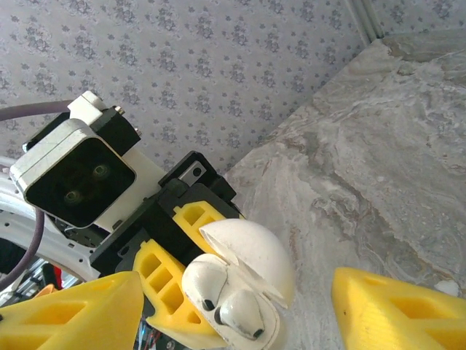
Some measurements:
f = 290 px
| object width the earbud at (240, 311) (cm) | 1.5 |
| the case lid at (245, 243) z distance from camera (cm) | 10.1 |
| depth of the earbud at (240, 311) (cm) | 9.9 |
